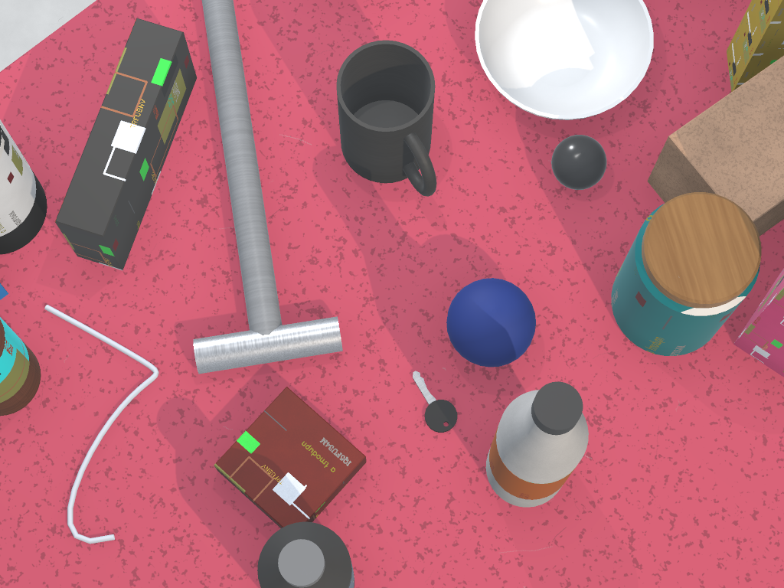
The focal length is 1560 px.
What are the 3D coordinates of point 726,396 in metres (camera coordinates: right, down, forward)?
(0.255, 0.078, 1.187)

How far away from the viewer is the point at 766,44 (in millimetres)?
1162

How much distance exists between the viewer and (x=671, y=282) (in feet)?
3.47

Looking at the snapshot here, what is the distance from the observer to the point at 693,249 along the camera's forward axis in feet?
3.50

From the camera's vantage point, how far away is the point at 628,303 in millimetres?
1138

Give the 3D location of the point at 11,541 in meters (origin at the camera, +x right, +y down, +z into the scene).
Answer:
(-0.282, 0.183, 1.156)

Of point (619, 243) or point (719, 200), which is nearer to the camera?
point (719, 200)

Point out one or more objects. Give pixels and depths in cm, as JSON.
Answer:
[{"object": "box", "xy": [290, 462], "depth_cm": 114.4}, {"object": "ball", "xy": [579, 162], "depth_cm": 119.3}]

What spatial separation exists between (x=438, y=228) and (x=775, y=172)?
261 millimetres

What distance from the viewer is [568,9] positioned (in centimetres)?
126.7

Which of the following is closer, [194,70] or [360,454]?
[360,454]

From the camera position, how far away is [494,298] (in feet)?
3.74

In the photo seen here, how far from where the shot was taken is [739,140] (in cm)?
113.7

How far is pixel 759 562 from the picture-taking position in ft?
3.78

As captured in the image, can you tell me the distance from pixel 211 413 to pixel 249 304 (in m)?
0.09

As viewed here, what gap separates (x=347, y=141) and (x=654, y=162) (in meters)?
0.25

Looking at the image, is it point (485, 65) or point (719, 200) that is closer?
point (719, 200)

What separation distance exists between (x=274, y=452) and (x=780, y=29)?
48.2 cm
